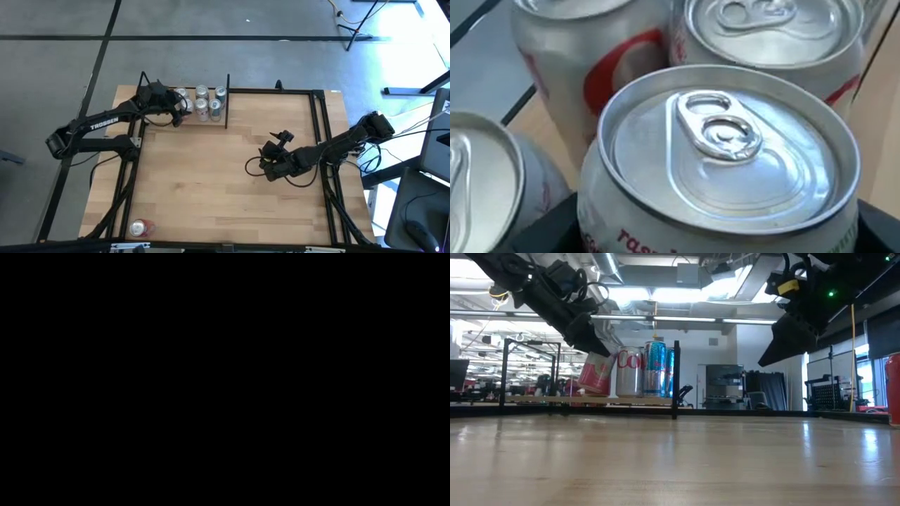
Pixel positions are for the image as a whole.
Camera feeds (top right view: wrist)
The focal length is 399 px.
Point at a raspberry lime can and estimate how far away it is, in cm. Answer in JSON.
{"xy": [720, 222], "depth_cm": 7.1}
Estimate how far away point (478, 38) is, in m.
1.688
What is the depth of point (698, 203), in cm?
7.4
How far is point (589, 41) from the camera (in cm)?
13.7
